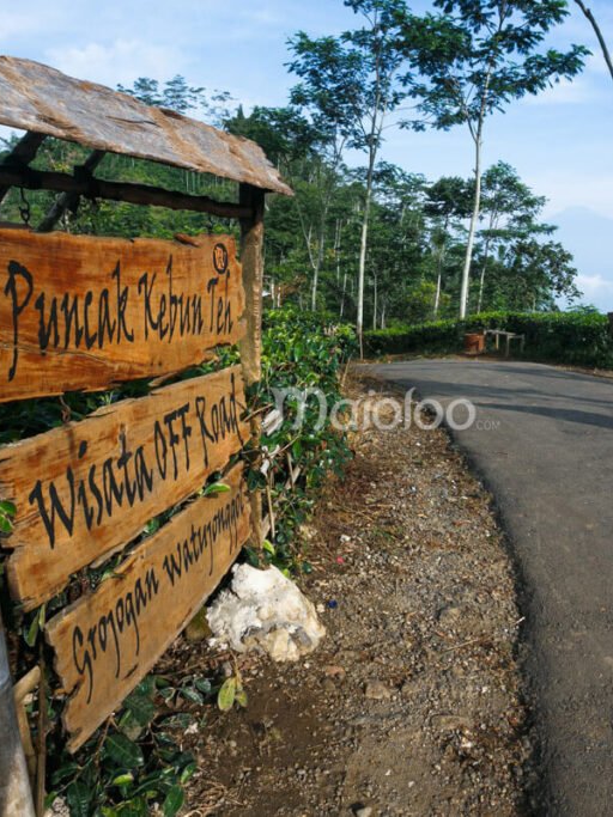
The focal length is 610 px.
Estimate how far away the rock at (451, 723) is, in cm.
266.4
